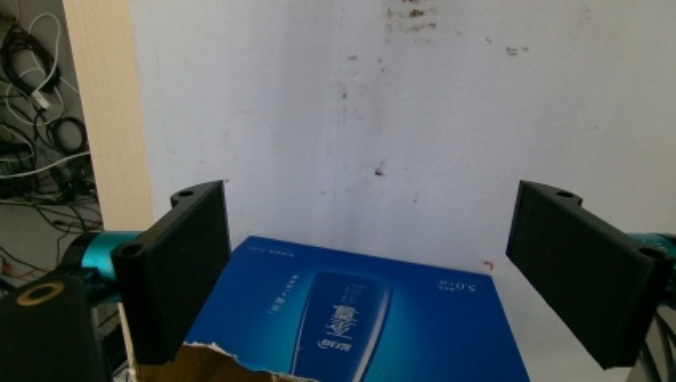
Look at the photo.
Measured from the camera, the farther of the spot at (247, 137) and the spot at (145, 194) is the spot at (145, 194).
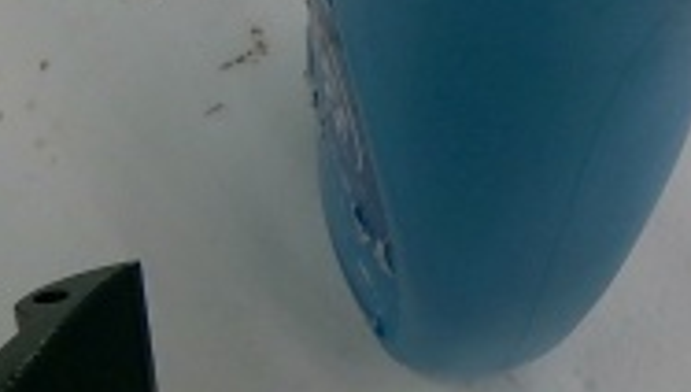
Measured from the camera, the farther of the spot at (530, 249) and the spot at (230, 323) is the spot at (230, 323).
